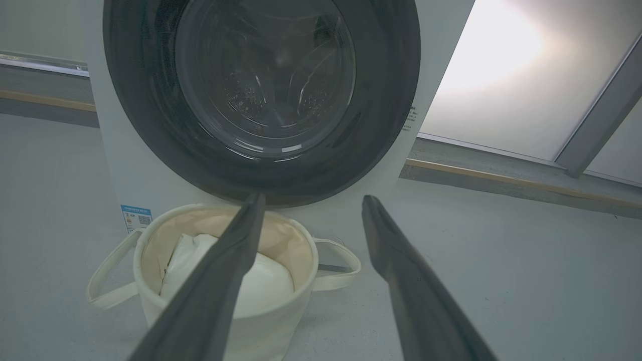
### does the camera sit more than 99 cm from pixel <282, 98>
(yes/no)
No

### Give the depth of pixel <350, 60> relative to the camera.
39.9 cm

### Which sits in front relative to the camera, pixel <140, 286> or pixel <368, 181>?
Pixel <140, 286>

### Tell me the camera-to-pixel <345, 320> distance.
57.5 cm

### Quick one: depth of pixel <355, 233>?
61.9 cm

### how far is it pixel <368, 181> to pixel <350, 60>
24.8 cm

